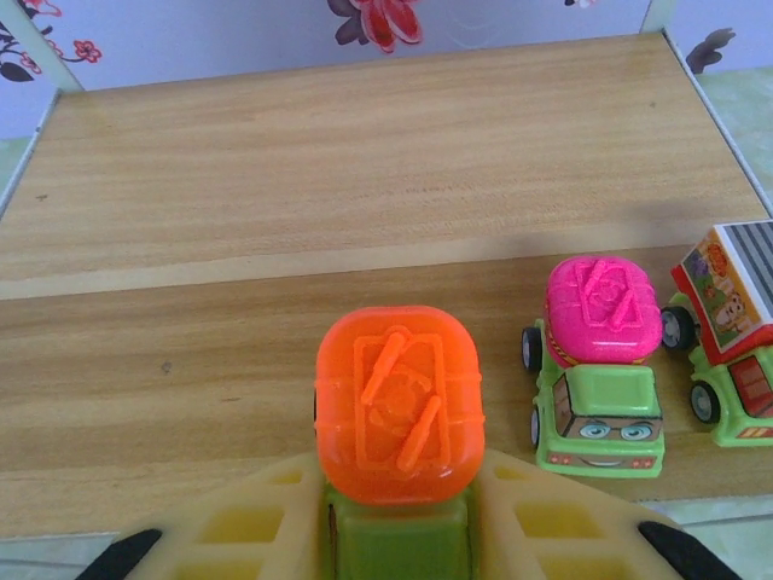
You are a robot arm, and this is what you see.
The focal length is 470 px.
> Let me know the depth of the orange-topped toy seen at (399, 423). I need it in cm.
About 7.4 centimetres
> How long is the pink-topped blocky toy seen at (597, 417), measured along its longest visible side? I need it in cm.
About 5.5 centimetres
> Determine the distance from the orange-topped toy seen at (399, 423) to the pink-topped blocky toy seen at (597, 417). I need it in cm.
About 5.6 centimetres
